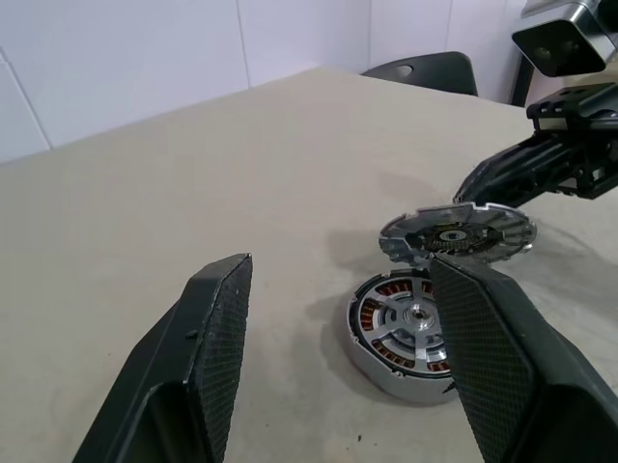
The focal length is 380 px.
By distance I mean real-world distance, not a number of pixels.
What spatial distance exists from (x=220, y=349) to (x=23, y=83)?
2.154 ft

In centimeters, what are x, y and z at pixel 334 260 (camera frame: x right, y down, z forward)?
(2.1, 2.4, 31.6)

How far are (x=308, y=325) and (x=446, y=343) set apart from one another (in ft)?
0.572

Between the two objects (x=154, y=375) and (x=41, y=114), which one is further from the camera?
(x=41, y=114)

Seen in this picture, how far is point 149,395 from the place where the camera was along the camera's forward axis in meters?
0.058

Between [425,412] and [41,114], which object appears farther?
[41,114]

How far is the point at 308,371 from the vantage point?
23.4cm

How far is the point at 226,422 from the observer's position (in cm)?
7.5

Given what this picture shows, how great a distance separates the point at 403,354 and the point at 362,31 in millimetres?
883

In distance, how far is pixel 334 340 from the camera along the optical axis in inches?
9.88

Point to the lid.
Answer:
(456, 235)

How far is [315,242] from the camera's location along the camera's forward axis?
338mm

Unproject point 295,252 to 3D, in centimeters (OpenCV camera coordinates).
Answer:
(-1.1, 1.7, 32.8)

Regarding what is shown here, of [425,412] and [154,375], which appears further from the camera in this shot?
[425,412]

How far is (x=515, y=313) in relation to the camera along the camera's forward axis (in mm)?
68

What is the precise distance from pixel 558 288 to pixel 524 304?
9.32 inches

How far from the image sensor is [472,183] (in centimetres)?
23.9

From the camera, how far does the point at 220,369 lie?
0.072 meters
